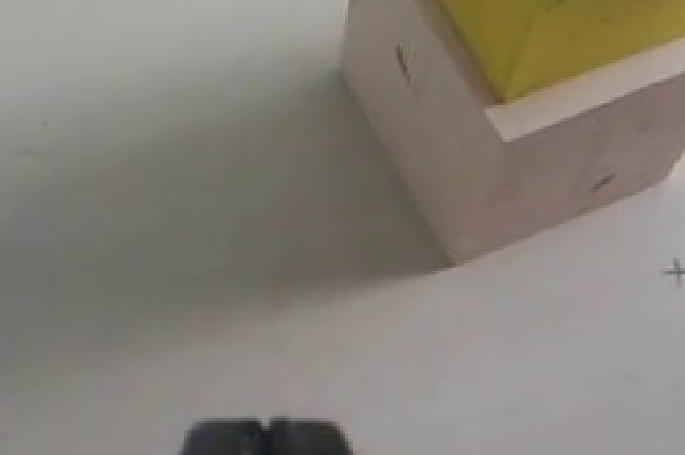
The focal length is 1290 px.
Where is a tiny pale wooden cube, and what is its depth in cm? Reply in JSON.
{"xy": [493, 172], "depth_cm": 34.1}
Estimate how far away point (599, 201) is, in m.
0.40
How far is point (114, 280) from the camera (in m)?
0.39
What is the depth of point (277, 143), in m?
0.41
